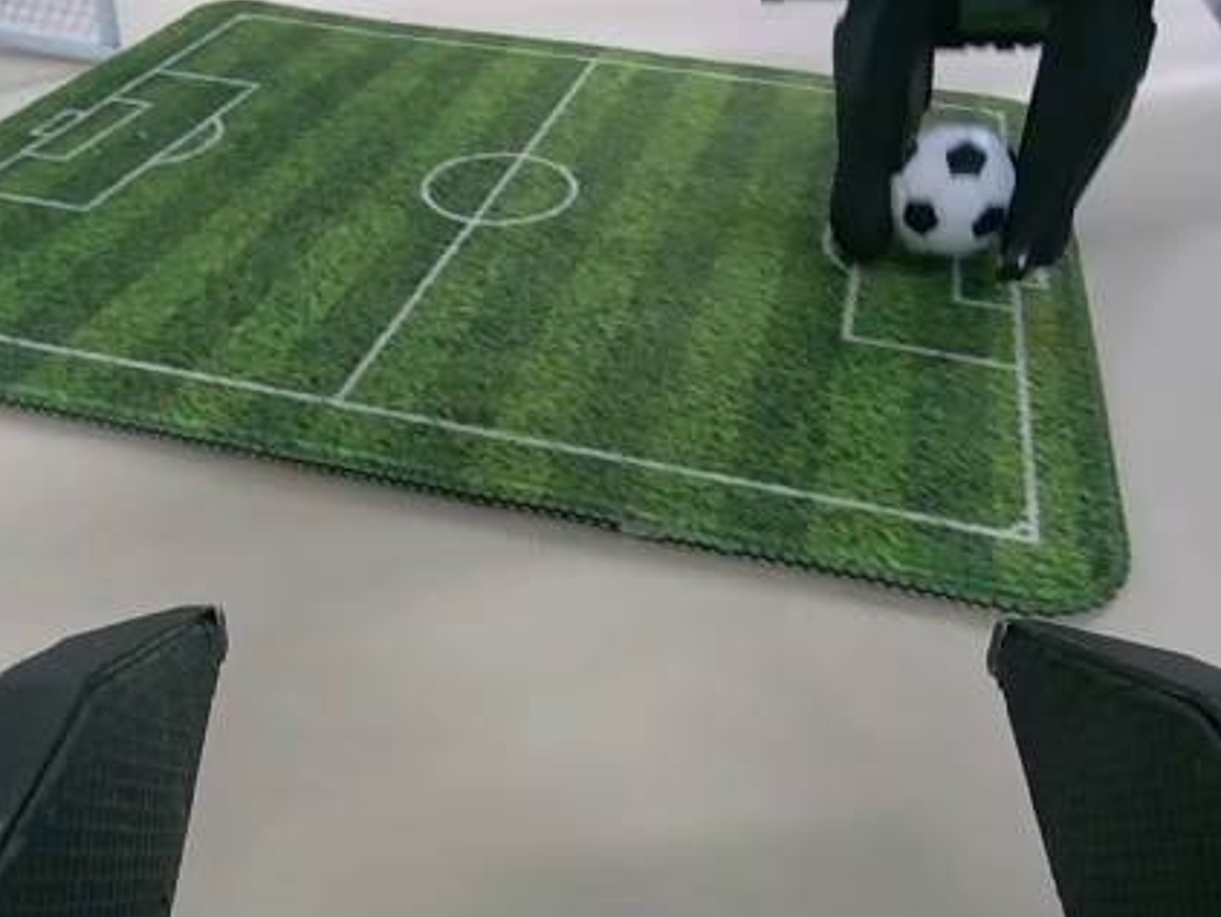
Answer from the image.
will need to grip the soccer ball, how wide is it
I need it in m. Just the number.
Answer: 0.022
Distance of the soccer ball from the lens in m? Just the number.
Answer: 0.211
